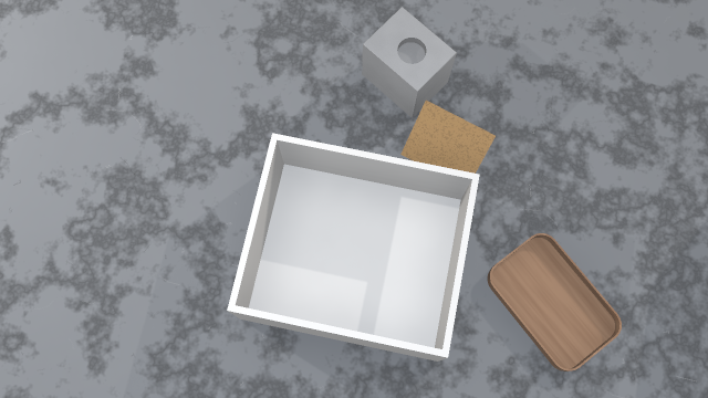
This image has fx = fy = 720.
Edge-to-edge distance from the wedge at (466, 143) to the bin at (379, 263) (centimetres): 0.7 cm
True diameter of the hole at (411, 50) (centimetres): 2.5 cm
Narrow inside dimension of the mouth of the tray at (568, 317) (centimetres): 6.7 cm
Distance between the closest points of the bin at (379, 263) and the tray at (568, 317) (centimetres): 3.0 cm
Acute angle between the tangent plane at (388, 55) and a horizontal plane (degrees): 1°
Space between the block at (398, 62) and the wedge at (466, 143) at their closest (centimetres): 0.6 cm
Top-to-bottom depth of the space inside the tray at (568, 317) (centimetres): 1.1 cm
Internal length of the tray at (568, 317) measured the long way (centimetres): 10.6 cm
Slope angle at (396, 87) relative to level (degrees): 90°
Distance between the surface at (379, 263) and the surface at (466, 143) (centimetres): 13.1 cm
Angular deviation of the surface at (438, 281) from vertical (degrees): 90°
